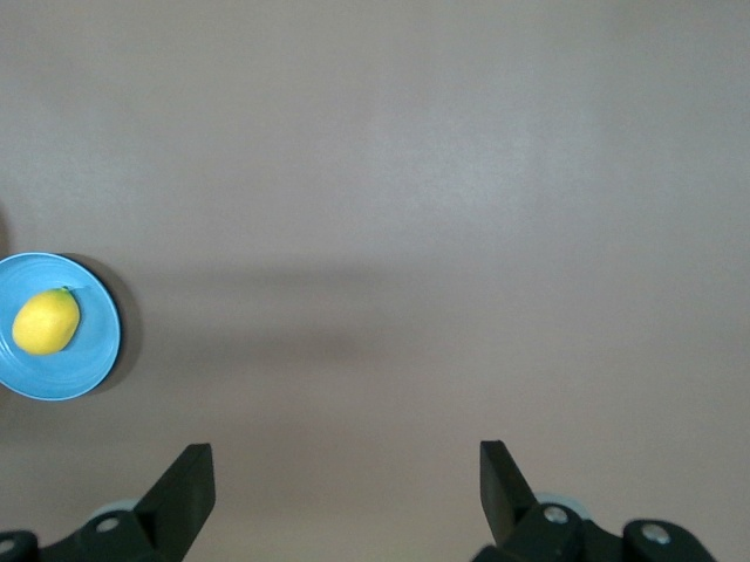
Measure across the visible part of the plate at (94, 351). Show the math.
Physical span ≈ 19.5 cm
Opposite edges: (60, 255), (60, 401)
Span in pixels = 401 - 255 = 146 px
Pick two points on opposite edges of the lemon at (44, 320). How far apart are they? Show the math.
Physical span ≈ 6.8 cm
Opposite edges: (26, 302), (68, 343)
Span in pixels = sqrt((68 - 26)^2 + (343 - 302)^2) = 59 px
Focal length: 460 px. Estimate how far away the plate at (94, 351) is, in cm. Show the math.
Depth = focal length * physical span / span in pixels = 460 * 19.5 / 146 = 61.4 cm
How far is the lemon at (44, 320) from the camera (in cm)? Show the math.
Depth = focal length * physical span / span in pixels = 460 * 6.8 / 59 = 53.0 cm
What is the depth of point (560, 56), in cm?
53.9
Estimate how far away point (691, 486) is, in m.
0.61
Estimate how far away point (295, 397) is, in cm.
61.2
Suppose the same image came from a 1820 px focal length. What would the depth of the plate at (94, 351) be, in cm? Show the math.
Depth = focal length * physical span / span in pixels = 1820 * 19.5 / 146 = 243.1 cm
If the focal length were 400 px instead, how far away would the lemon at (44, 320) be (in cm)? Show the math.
Depth = focal length * physical span / span in pixels = 400 * 6.8 / 59 = 46.1 cm
